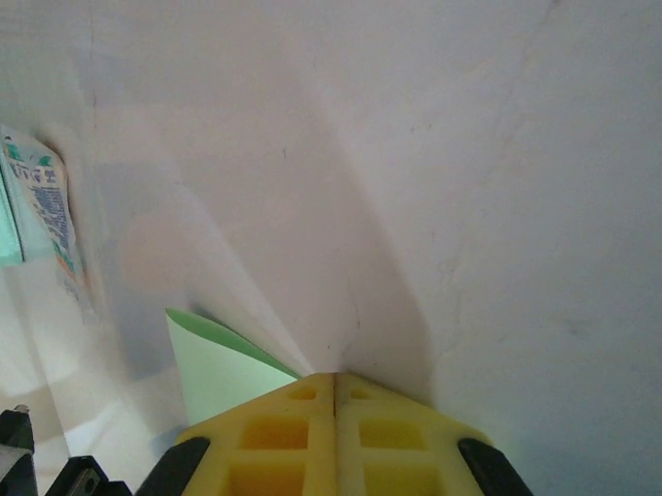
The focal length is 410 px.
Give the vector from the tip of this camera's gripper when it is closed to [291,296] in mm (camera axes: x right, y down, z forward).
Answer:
(-11, -22, 6)

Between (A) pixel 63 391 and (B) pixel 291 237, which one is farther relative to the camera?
(A) pixel 63 391

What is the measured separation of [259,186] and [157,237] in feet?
0.245

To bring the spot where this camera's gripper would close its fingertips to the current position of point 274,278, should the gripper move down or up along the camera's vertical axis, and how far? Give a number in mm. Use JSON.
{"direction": "up", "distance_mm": 26}

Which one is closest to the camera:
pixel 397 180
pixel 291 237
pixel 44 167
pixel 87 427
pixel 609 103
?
pixel 609 103

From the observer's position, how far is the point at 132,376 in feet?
0.775

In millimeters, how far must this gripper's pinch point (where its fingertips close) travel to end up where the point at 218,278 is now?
53

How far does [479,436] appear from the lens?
2.56 inches

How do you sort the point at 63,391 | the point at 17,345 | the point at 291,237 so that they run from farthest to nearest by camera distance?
the point at 17,345
the point at 63,391
the point at 291,237

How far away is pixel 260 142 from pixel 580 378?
0.077m

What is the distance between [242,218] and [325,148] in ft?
0.123

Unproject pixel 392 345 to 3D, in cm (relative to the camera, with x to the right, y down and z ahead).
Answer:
(1.2, 1.9, 8.0)

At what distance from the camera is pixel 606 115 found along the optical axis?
4.6 cm

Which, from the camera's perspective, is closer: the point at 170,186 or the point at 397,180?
the point at 397,180

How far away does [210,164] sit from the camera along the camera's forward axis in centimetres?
11.3

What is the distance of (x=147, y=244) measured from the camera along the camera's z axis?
0.538 feet

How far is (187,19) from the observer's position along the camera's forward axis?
0.338 feet

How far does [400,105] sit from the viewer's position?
6.5cm

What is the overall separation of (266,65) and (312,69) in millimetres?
15

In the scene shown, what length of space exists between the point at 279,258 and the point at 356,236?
1.06 inches

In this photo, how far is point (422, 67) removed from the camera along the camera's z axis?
0.061 m

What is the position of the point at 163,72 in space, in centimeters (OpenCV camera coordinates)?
(-4.9, -5.2, 11.9)

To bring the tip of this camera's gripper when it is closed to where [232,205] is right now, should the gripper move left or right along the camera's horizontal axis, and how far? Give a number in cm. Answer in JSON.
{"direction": "left", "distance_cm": 2.7}

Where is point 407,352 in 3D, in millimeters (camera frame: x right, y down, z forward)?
(15, 20, 77)

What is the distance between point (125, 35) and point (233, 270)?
0.087 metres

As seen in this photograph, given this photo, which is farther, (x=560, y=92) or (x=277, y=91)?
(x=277, y=91)

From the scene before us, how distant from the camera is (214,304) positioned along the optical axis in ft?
0.435
